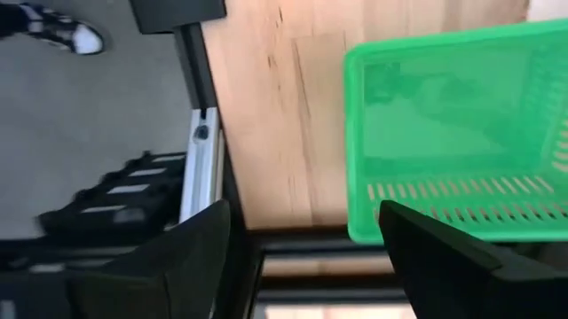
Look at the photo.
the green basket at pixel <456, 96> from gripper fingertips (centimetres): 14
